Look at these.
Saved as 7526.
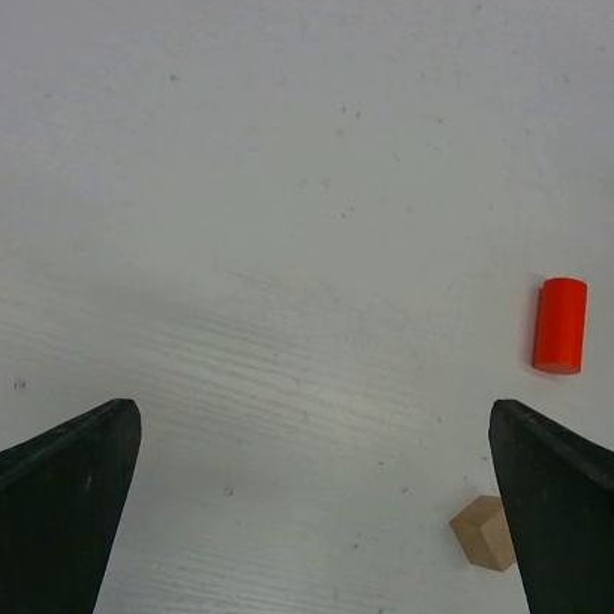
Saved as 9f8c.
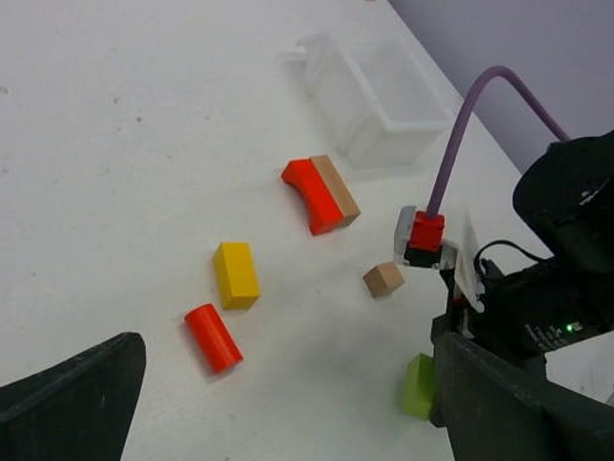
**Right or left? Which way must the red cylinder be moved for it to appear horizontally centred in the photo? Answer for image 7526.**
left

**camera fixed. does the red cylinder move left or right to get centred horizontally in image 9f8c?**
right

